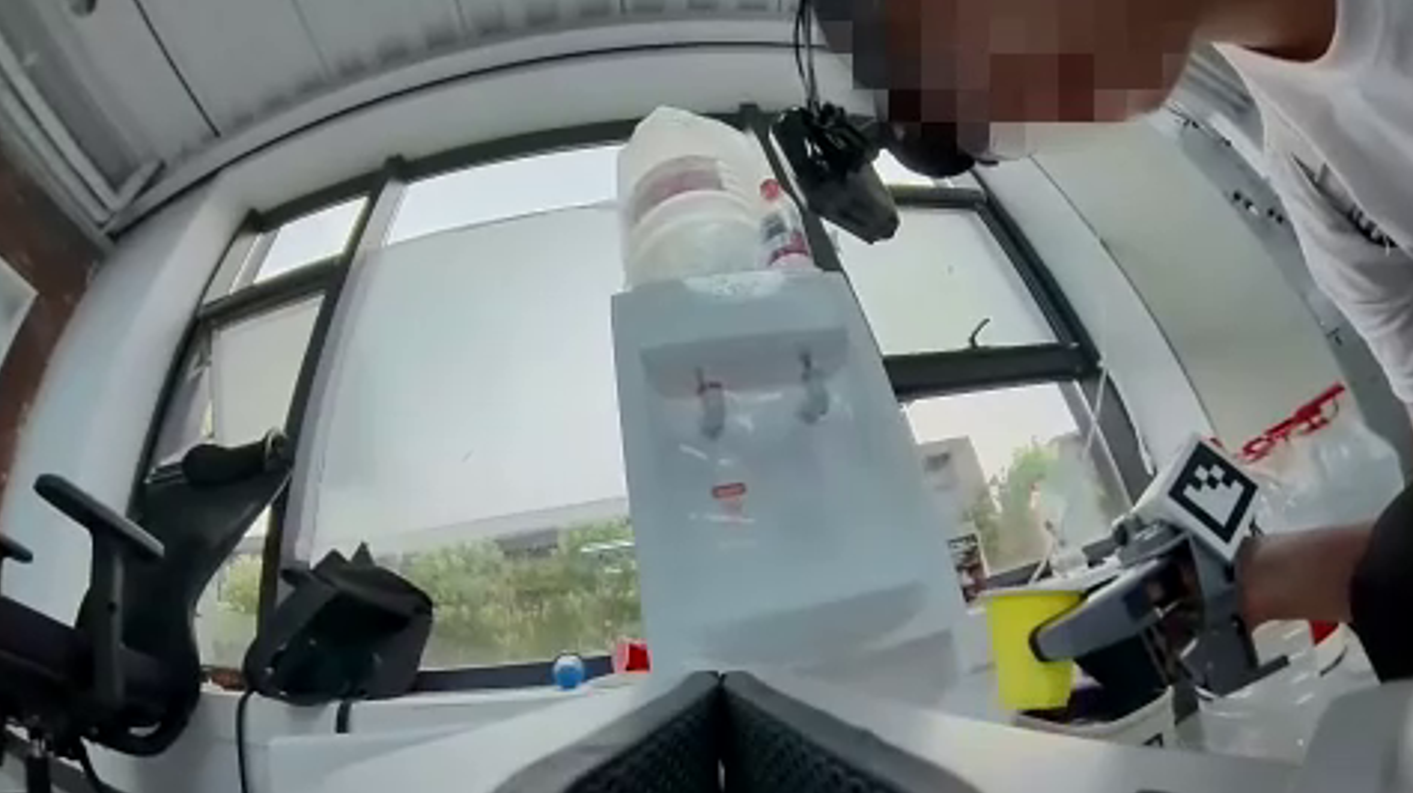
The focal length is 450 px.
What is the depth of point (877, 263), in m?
1.419
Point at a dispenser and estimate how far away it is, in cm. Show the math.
Pixel: (749, 487)
Endpoints: (631, 495), (919, 466)
Span in the image = sqrt((919 - 631)^2 + (495 - 466)^2) = 289 px
True span: about 29.3 cm
Distance = focal length * true span / span in the image = 450 * 29.3 / 289 = 45.6 cm
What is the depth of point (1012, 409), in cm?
128.1
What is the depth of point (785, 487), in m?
0.448
